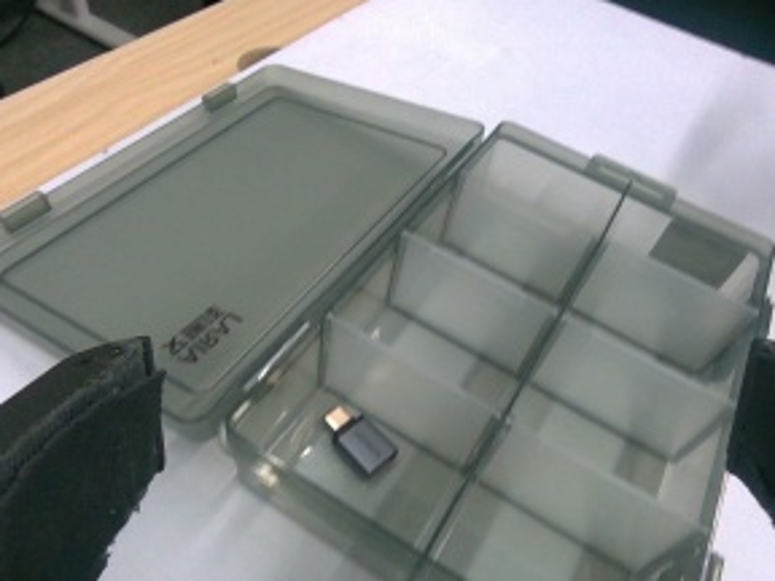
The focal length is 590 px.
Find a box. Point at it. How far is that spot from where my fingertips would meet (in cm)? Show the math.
Where the fingertips would meet: pixel (442, 358), depth ≈ 11.4 cm
Box: pixel (367, 259), depth ≈ 20.5 cm
Forward = object depth - fingertip depth = 20.5 - 11.4 = 9.1 cm
Right of the fingertips ≈ -1.9 cm
Down from the fingertips ≈ -2.9 cm
Distance = sqrt(forward^2 + right^2 + down^2) = sqrt(9.1^2 + (-1.9)^2 + (-2.9)^2) = 9.7 cm
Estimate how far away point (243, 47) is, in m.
0.39
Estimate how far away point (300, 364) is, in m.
0.20
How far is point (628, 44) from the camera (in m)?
0.43
